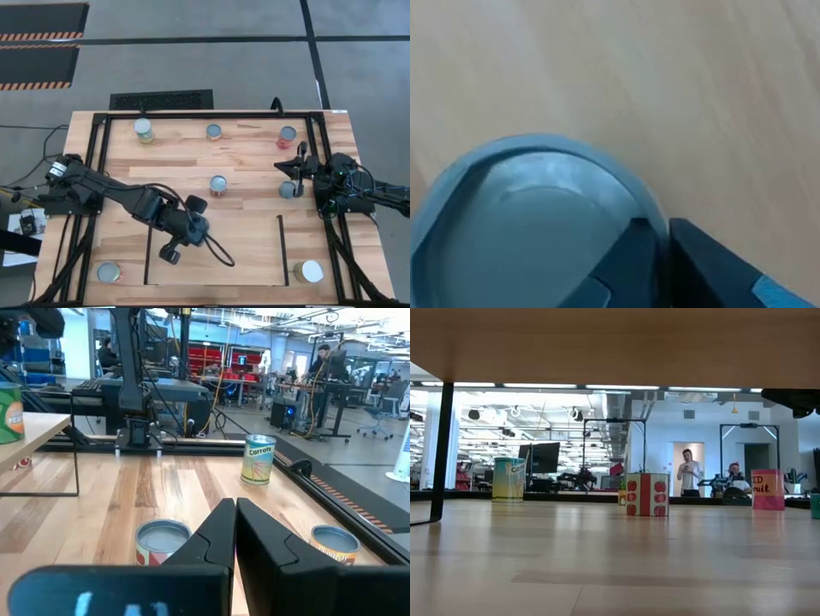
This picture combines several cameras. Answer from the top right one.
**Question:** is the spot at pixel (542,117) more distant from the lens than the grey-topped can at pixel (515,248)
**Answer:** yes

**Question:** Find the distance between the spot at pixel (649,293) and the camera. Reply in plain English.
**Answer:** The spot at pixel (649,293) has a depth from the camera of 7 centimeters.

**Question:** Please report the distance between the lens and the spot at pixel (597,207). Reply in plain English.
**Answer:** Relative to the camera, the spot at pixel (597,207) sits at a depth of 11 centimeters.

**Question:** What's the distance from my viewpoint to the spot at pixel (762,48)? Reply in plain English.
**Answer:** The distance from the camera to the spot at pixel (762,48) comes out to 31 centimeters.

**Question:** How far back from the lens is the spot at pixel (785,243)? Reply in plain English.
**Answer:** Along the camera's viewing axis, the spot at pixel (785,243) is 30 centimeters out.

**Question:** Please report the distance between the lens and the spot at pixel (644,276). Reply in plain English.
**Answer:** The depth of the spot at pixel (644,276) is 7 centimeters.

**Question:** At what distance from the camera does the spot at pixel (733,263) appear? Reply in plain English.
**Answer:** The spot at pixel (733,263) is at a depth of 8 centimeters.

